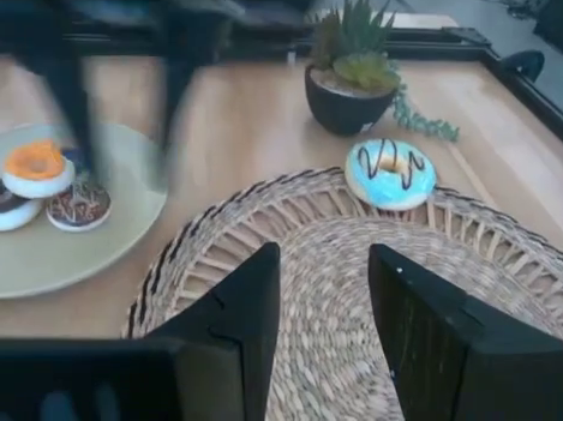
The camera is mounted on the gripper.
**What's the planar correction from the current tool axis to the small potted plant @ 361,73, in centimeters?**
7.4 centimeters right and 4.2 centimeters up

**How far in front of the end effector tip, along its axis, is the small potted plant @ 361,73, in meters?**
0.323 meters

